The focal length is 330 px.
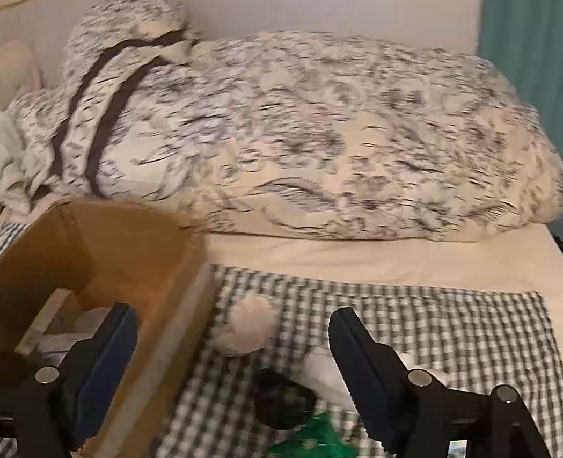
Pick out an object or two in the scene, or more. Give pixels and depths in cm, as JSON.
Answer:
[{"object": "white wad", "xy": [247, 323], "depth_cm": 37.5}, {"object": "box", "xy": [175, 318], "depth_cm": 28.9}, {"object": "green packet", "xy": [309, 450], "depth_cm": 27.6}]

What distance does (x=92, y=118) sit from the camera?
1.583 ft

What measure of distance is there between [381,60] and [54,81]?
1.55 metres

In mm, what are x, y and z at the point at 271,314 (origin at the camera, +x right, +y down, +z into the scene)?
(-11, 108, 411)

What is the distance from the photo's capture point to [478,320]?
400mm

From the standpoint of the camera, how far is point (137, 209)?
0.35 metres

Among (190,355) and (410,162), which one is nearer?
(190,355)

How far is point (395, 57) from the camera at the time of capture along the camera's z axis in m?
0.65

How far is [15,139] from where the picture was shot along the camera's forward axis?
57.2 cm

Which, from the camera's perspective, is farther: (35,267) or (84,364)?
(35,267)

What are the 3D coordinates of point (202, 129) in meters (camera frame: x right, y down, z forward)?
(-0.124, -0.160, 0.503)

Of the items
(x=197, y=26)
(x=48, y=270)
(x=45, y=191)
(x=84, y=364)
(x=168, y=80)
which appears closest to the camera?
(x=84, y=364)

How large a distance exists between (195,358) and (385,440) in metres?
0.34

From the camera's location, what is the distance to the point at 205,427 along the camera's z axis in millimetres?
306

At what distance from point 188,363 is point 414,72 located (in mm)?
700

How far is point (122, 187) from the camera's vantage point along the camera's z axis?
50.1cm

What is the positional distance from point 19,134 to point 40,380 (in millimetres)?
798

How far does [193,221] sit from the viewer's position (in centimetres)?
34.4
